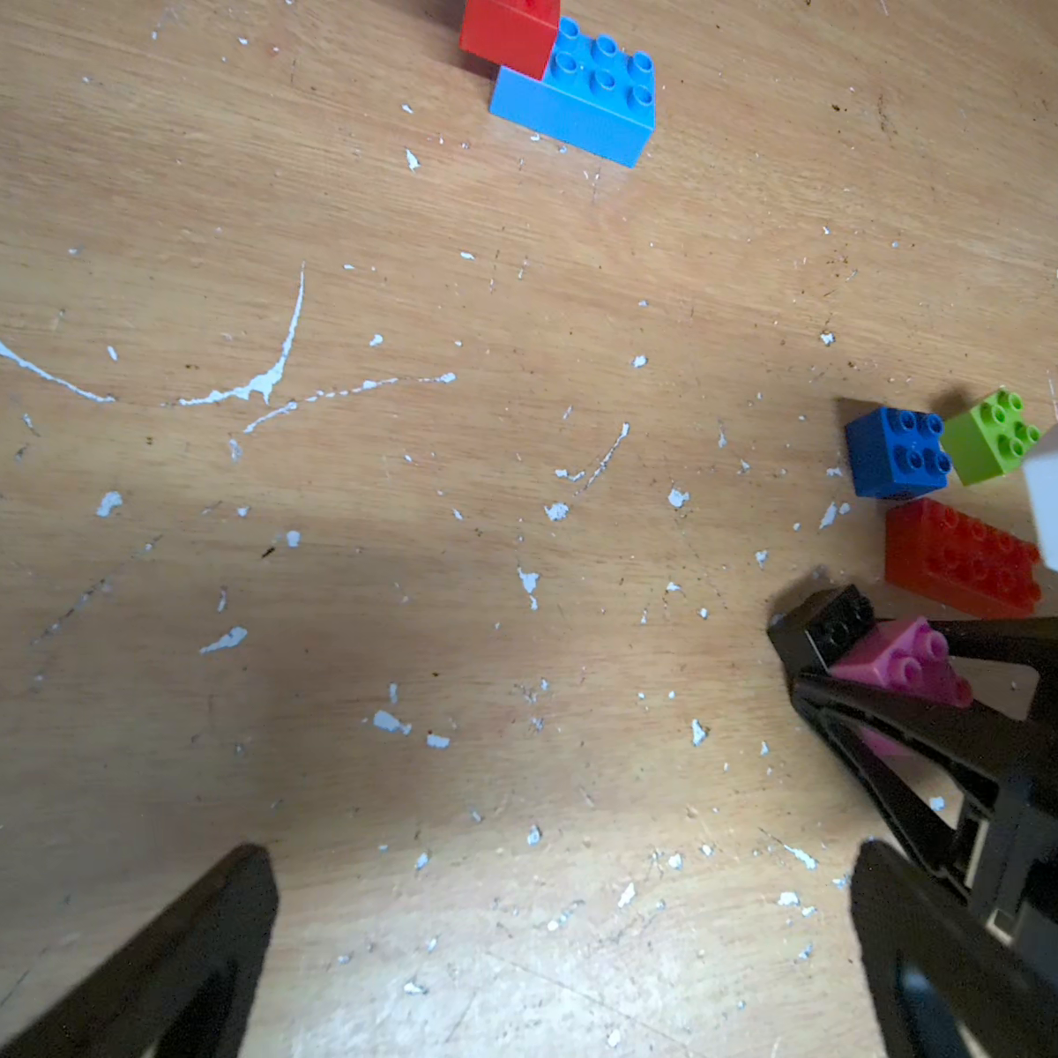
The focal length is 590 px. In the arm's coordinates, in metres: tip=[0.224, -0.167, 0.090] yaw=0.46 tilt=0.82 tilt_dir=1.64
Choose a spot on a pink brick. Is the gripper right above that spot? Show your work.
Pink brick: pixel (903, 665)
Where the gripper would land: (434, 798)
Offset right in the picture ≈ 0.144 m
Offset up in the picture ≈ 0.036 m
Picture right, in the arm's axes = (cos(yaw), sin(yaw)) = (cos(0.46), sin(0.46)) = (0.896, 0.444)
Picture up, in the arm's axes = (-sin(yaw), cos(yaw)) = (-0.444, 0.896)
Move = offset right × picture right + offset up × picture up = 0.144 × (0.896, 0.444) + 0.036 × (-0.444, 0.896) = (0.113, 0.096) m
Goal = tip + move = (0.224, -0.167) + (0.113, 0.096) = (0.337, -0.071) m
Distance to move = √(0.113² + 0.096²) = 0.148 m
Lined up (within 0.02 m)? 0.148 ≥ 0.02, so no
